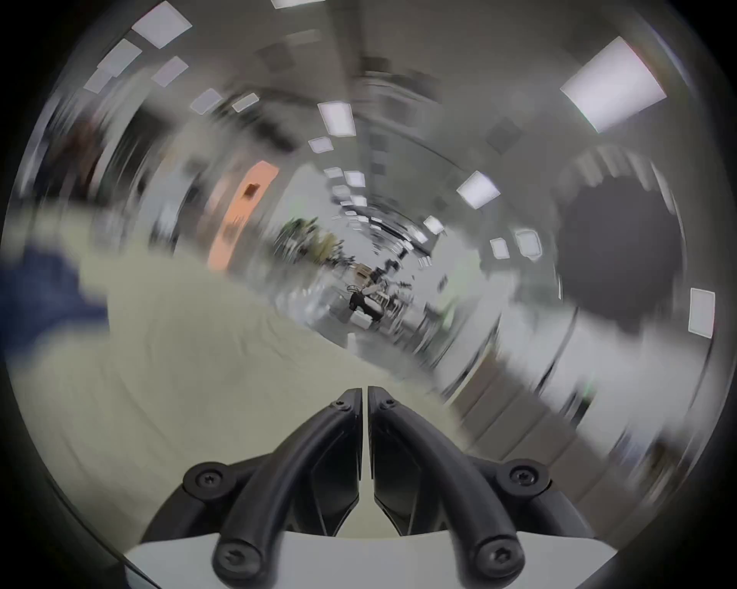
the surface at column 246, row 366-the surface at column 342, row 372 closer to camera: The surface at column 246, row 366.
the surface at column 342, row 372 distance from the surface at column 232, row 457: 53.5 cm.
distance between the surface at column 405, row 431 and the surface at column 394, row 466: 2.1 cm.
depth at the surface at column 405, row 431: 6.5 cm.
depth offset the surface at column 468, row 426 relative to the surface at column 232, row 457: 48.5 cm.
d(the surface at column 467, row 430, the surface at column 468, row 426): 1.9 cm.
